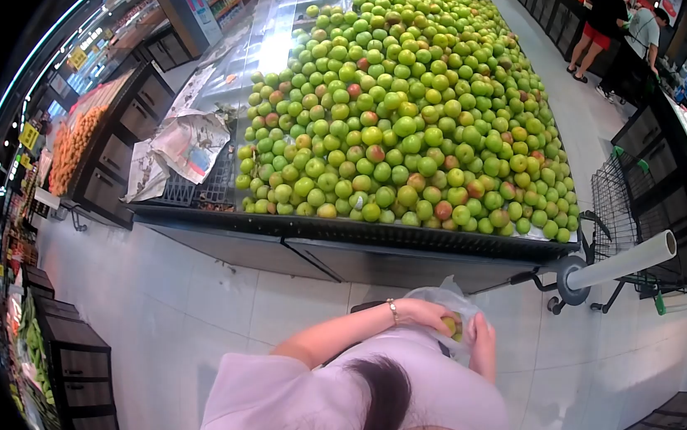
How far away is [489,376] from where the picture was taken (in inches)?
11.52

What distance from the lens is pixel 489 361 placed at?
30.4 cm

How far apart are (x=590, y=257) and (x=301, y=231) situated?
4.124 ft

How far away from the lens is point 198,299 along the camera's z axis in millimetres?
1389

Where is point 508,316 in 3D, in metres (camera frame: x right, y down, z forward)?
(0.875, 0.537, 1.082)

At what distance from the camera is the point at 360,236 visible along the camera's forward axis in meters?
0.614

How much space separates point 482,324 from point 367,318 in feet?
0.643

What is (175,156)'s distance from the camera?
643 millimetres

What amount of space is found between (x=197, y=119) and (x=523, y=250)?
1.028 meters

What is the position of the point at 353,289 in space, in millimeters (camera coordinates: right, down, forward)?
(53, 403, 1344)

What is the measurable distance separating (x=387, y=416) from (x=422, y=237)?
1.437 ft

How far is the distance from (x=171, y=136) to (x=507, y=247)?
1.020m

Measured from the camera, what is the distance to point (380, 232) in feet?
1.865

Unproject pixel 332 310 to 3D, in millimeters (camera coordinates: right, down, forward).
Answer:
(-68, 524, 1350)

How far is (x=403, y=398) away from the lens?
0.167 m

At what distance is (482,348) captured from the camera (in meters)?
0.316

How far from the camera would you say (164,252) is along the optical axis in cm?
156.6
